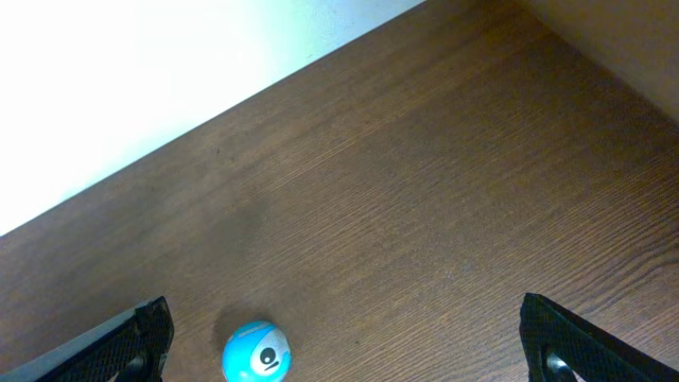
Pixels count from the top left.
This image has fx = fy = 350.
**Question:** With 20cm more along my pointing direction, would I still be short of the blue ball at pixel [256, 359]? True or false?
**Answer:** false

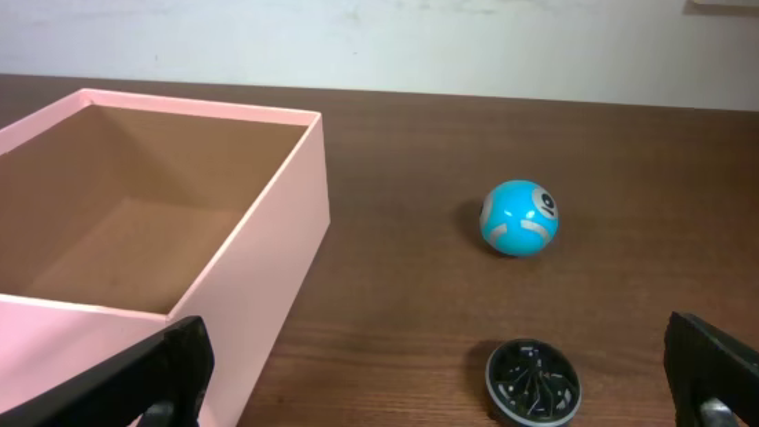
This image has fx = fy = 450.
**Question:** With 10cm more along my pointing direction, would I still be short of the box at pixel [159, 193]? True or false?
**Answer:** true

